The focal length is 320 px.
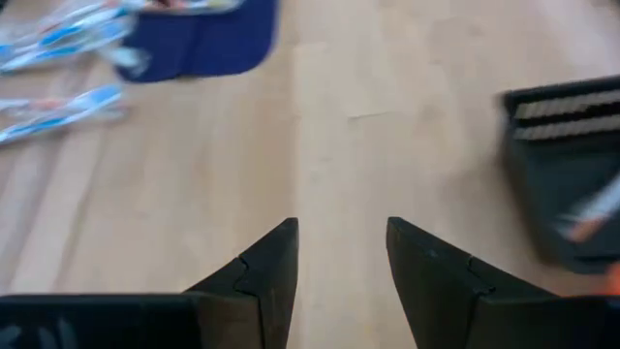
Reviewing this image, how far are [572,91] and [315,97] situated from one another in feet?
0.607

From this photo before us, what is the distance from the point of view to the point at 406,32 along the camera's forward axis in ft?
1.007

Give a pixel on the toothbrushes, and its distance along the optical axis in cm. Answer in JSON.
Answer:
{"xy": [64, 110], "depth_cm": 32.0}

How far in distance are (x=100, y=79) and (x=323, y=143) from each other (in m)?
0.268

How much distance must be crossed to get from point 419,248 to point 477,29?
296mm

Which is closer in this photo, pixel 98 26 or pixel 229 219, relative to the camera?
pixel 229 219

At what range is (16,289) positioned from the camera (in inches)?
9.74

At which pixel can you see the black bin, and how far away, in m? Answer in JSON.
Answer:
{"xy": [568, 174], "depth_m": 0.221}

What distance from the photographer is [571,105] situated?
0.201 meters

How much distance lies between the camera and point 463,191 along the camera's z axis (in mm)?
228

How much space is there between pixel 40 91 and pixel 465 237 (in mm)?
455

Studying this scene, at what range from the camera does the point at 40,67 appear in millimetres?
370

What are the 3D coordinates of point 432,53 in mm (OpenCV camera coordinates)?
(113, -114, 290)

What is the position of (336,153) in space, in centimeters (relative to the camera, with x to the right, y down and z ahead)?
(2.1, -1.9, 25.8)

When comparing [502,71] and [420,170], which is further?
[502,71]

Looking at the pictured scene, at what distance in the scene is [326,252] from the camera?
0.735ft

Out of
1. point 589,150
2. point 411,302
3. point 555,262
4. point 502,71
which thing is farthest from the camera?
point 502,71

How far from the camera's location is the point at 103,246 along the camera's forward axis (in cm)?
25.3

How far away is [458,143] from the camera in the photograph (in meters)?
0.246
